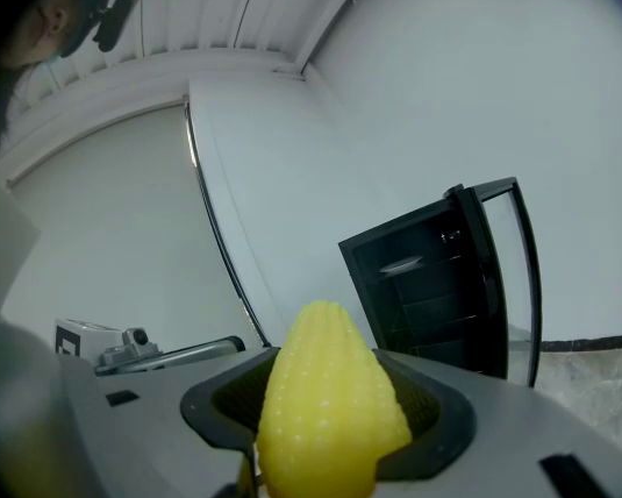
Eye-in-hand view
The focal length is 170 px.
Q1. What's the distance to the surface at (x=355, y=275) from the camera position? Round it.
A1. I'd estimate 55 centimeters.

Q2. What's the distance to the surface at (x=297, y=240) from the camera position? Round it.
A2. I'd estimate 95 centimeters.

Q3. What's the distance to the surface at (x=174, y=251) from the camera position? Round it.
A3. I'd estimate 87 centimeters.

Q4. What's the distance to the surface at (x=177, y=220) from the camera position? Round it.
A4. I'd estimate 91 centimeters.

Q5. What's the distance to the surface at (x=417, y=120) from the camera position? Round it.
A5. I'd estimate 81 centimeters.

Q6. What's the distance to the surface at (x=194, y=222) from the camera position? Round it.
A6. I'd estimate 95 centimeters.

